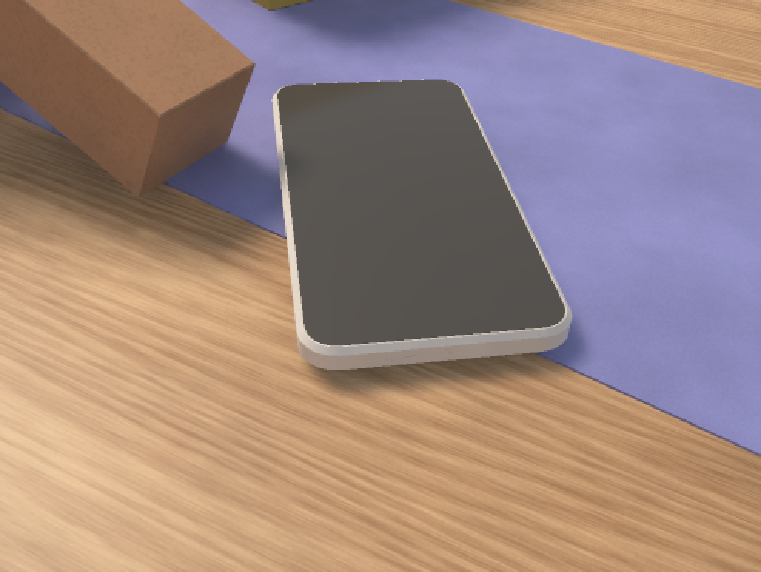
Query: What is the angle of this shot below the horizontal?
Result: 38°
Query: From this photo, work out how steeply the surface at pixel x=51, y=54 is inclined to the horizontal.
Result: 90°
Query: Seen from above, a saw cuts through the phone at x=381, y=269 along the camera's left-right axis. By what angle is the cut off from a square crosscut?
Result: 9°
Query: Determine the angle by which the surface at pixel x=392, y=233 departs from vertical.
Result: 90°
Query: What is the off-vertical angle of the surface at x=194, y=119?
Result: 26°
